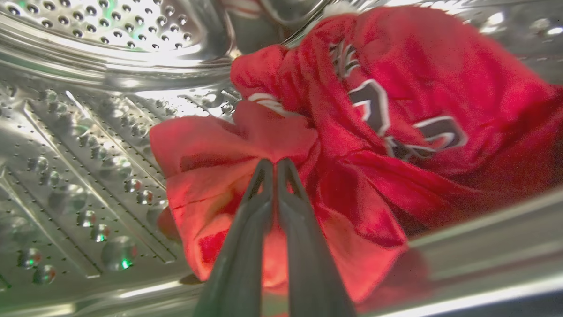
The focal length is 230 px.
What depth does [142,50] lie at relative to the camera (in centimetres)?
26.9

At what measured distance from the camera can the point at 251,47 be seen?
1.018ft

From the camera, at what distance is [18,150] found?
186mm

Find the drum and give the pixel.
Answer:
(75, 142)

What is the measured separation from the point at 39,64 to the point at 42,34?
30 millimetres

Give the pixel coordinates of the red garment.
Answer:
(206, 175)

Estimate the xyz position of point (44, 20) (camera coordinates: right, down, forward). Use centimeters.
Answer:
(-23.8, -13.8, 21.2)

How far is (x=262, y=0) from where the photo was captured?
0.866 ft

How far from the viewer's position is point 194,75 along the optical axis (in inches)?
11.77

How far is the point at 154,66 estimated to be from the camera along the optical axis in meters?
0.278

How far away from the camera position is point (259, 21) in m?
0.289

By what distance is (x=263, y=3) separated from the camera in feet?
0.876

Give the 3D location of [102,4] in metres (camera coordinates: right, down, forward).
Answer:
(-0.187, -0.161, 0.226)

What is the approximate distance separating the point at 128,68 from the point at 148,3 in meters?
0.077

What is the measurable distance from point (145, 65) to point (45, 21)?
0.318 feet

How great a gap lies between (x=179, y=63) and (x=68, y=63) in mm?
114
